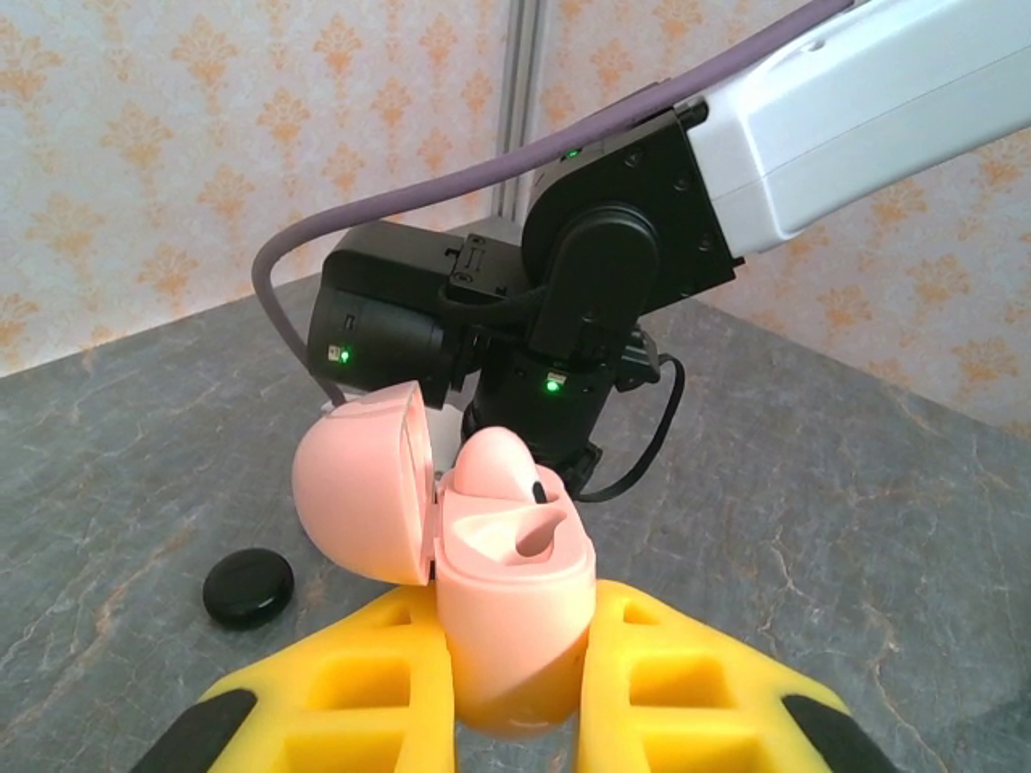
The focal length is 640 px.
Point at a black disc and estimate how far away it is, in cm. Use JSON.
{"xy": [248, 586], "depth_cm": 35.7}
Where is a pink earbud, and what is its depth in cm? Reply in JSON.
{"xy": [495, 467], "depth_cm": 9.5}
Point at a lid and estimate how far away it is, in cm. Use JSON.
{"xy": [363, 462], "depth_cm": 7.2}
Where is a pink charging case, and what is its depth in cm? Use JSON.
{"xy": [513, 556], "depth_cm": 8.2}
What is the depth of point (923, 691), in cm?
37.0
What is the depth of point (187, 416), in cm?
49.4
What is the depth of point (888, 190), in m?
0.630
